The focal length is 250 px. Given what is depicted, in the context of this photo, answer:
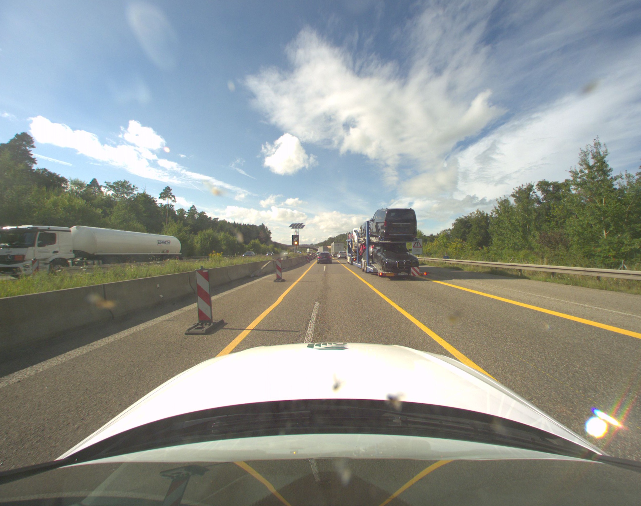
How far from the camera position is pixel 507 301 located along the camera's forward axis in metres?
7.10

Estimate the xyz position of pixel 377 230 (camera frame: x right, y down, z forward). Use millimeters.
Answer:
(3685, -1435, 15904)

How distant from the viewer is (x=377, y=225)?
15.5 m

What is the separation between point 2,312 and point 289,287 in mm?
7516

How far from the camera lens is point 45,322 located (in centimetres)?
464

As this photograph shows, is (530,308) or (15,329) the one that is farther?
(530,308)

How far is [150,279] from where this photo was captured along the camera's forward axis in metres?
7.42

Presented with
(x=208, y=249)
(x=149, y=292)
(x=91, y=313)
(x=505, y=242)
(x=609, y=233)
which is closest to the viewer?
(x=91, y=313)

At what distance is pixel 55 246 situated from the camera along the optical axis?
15.1 m

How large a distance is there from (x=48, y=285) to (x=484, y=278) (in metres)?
16.1

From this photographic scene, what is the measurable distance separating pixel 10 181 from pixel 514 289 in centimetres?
5879

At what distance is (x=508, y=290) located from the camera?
8995 mm

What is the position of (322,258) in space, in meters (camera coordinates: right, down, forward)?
(0.24, 0.64, 29.82)

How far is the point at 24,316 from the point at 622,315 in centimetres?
1194

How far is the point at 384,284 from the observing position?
36.3ft

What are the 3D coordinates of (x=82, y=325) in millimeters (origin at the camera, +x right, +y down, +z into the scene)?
(-4933, 1471, 5187)

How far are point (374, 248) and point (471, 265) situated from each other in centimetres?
840

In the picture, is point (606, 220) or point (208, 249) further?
point (208, 249)

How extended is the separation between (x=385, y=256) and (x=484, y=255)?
82.4 ft

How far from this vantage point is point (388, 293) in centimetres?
870

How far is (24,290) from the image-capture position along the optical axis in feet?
15.0

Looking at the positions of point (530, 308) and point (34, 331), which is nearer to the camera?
point (34, 331)

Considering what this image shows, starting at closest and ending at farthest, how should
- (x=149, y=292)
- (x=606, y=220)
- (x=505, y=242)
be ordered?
(x=149, y=292) < (x=606, y=220) < (x=505, y=242)
